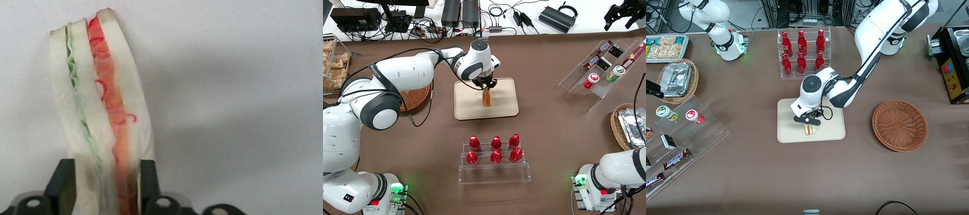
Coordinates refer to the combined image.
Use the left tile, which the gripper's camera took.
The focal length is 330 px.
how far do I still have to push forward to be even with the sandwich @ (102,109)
about 0.9 inches
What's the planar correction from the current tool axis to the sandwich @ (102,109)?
left: 0.2 inches, then up: 1.1 inches
